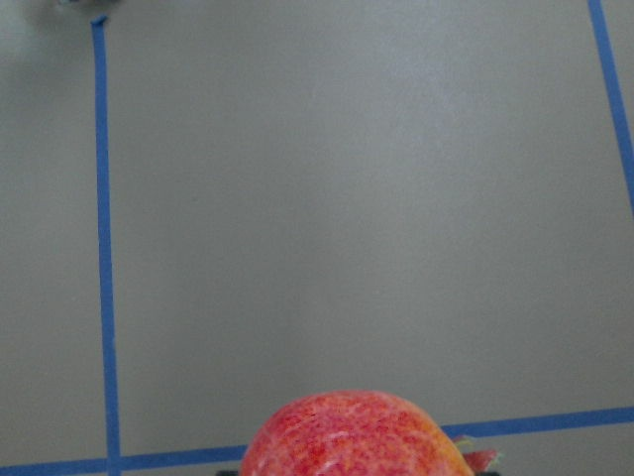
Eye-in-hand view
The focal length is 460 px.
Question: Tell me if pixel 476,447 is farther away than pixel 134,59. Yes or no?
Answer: No

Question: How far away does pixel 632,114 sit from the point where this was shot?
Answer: 34.1 cm

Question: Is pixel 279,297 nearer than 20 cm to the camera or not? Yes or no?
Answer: No

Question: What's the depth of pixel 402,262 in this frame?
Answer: 33.8 cm

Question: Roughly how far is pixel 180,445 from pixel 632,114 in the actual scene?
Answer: 41.4 cm

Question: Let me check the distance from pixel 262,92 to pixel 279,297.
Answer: 16.4 cm

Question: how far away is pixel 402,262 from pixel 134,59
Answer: 27.8 cm

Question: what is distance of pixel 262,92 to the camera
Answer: 36.9 cm

